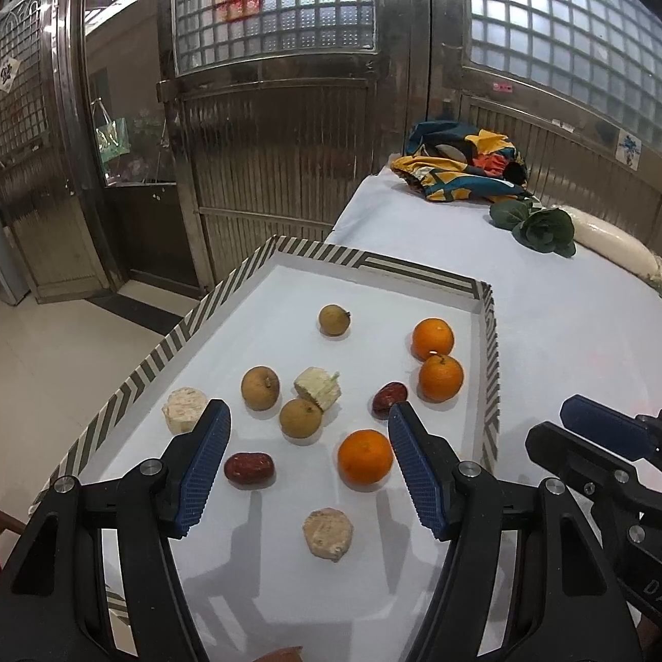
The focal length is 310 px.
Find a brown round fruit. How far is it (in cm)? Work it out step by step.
Location: (259, 382)
Edges: (260, 366), (260, 410)
Span in the image = 410 - 366 = 44 px
Physical span ≈ 2.9 cm
Distance from the camera = focal length * physical span / span in the image = 310 * 2.9 / 44 = 20.4 cm
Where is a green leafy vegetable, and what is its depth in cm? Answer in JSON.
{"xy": [545, 230], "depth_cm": 39.1}
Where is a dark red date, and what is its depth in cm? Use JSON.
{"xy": [242, 467], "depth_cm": 16.2}
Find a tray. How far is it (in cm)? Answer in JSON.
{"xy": [254, 584], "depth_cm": 12.4}
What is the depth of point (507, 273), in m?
0.332
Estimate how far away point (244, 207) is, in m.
0.969
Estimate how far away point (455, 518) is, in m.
0.061
